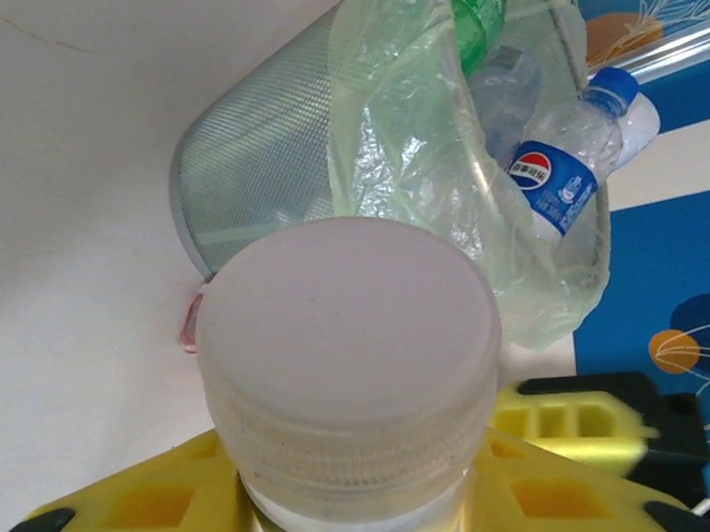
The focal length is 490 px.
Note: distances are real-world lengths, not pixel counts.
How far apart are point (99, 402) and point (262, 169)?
200 millimetres

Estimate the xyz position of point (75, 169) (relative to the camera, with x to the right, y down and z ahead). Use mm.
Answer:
(-206, -71, 356)

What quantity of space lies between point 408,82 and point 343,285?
17.7 centimetres

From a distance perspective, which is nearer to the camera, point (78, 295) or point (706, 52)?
point (78, 295)

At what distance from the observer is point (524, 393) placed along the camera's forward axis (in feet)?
0.526

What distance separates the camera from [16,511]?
29.1 centimetres

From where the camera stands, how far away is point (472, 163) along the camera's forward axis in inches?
8.49

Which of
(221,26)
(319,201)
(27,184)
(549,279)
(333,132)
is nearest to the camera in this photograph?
(549,279)

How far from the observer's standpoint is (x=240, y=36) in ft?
1.670

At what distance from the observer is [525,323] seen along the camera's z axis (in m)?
0.251

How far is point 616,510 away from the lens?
6.1 centimetres

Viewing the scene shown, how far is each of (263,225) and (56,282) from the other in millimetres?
148

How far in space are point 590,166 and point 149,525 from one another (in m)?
0.312

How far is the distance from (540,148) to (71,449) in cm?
36.5

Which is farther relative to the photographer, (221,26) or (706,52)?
(706,52)

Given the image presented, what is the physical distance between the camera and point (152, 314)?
0.380 meters

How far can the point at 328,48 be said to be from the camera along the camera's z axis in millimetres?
287

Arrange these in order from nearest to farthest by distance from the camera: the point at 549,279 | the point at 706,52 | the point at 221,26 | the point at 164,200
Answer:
the point at 549,279, the point at 164,200, the point at 221,26, the point at 706,52

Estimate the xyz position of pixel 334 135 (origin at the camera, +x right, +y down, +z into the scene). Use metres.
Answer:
(-0.011, -0.071, 0.268)

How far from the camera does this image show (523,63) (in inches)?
14.26

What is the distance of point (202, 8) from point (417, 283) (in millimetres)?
509

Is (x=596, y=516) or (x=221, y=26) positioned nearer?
(x=596, y=516)

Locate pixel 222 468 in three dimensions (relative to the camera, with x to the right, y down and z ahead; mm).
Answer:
(-20, 31, 74)
